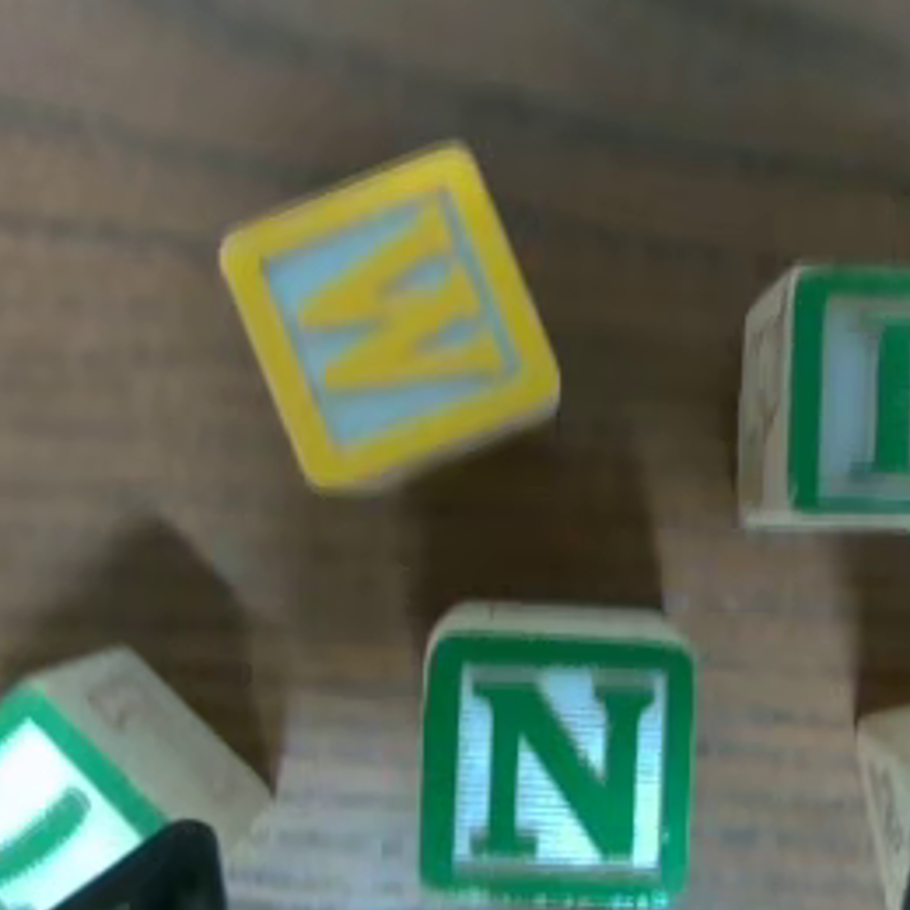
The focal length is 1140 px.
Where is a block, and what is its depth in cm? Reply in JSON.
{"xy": [376, 281], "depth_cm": 12.5}
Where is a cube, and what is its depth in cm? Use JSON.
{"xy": [894, 411], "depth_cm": 12.7}
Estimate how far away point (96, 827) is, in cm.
12.3
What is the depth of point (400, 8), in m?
0.16
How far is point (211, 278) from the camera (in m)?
0.15
